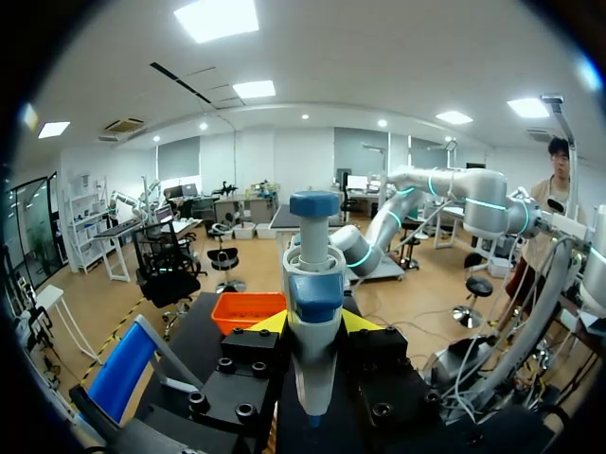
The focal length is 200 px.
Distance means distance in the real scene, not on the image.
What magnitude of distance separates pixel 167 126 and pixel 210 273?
127.62 inches

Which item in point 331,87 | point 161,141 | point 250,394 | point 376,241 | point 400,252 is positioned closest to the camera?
point 250,394

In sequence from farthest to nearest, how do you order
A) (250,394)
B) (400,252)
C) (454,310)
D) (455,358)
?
(400,252), (454,310), (455,358), (250,394)

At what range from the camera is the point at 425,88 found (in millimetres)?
1989

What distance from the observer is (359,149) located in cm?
505.8

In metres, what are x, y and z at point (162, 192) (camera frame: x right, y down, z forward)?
(-2.492, -0.736, 2.583)

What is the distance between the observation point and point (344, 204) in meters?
4.537

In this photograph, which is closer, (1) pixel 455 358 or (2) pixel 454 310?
(1) pixel 455 358

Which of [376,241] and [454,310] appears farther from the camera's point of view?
[454,310]

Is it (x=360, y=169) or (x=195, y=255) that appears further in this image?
(x=360, y=169)

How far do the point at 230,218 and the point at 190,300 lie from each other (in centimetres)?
132.4

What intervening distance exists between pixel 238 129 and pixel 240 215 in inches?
98.23

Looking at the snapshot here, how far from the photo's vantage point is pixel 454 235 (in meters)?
3.340

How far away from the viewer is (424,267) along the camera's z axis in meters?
2.641

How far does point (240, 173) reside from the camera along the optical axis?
4.874 metres

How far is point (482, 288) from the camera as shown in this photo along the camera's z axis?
129.7 cm

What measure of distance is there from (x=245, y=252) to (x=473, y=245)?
4.418 metres

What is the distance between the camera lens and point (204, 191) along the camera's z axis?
488.0 cm

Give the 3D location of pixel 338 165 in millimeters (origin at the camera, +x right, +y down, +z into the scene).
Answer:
(680, -1927, 5125)

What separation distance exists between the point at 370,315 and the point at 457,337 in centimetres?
90.4

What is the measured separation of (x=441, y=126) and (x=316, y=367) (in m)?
5.263

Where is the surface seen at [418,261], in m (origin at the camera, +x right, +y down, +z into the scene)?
(1.635, 0.385, 2.824)

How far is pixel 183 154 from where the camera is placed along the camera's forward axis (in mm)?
4502
